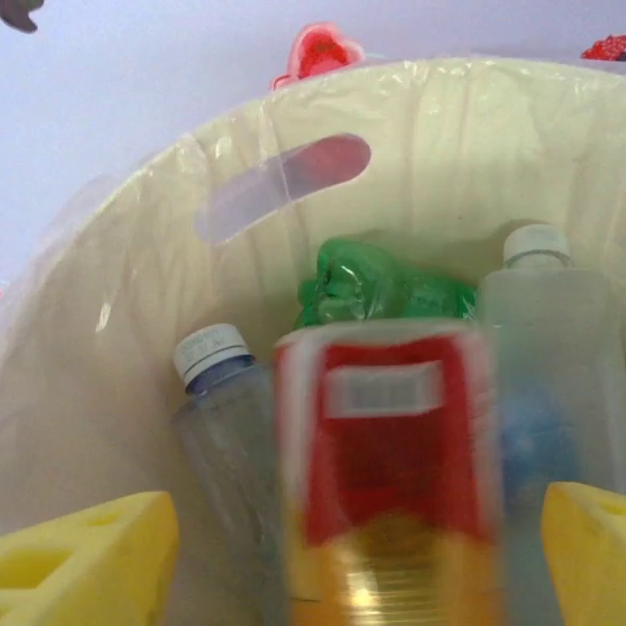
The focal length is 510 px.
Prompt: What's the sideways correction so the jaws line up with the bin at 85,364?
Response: left: 94 millimeters

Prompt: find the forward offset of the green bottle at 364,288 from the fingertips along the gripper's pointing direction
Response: 162 millimeters

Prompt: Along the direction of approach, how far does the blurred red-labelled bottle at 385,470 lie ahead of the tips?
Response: 23 millimeters

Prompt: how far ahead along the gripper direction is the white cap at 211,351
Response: 129 millimeters

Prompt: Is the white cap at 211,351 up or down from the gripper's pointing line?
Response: down

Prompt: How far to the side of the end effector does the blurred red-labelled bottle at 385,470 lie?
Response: right: 7 millimeters

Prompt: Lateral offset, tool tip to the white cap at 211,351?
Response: left: 63 millimeters

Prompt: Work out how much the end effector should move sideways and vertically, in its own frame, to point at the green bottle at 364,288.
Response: right: 6 millimeters, down: 21 millimeters

